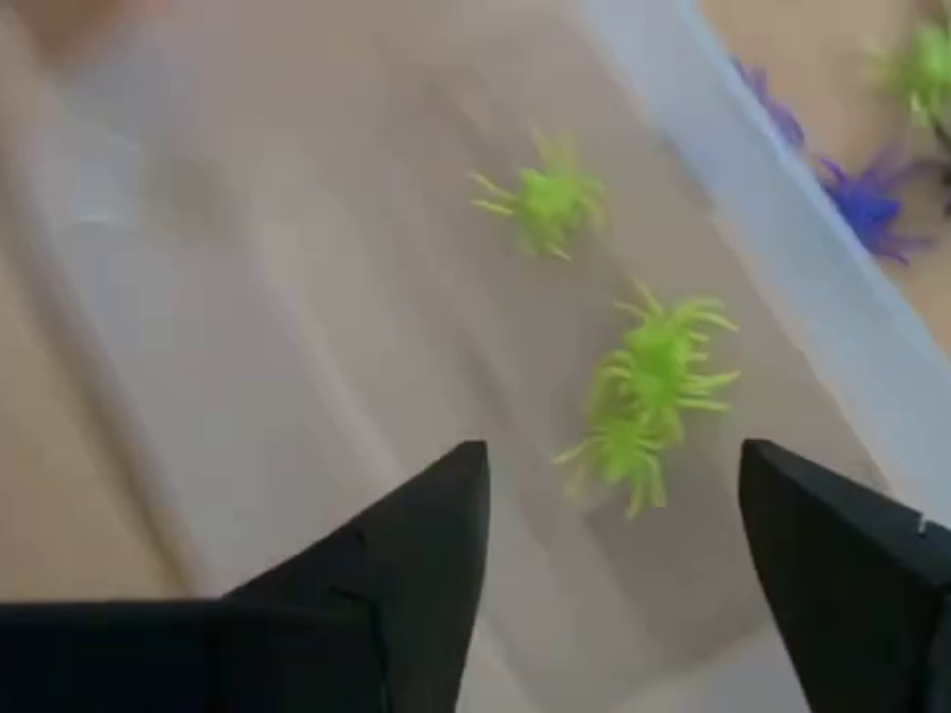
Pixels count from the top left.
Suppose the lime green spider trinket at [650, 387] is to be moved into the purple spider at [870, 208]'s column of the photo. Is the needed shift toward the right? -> yes
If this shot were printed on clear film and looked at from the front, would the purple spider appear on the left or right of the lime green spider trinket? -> right
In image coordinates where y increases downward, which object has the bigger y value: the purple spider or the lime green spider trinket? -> the lime green spider trinket
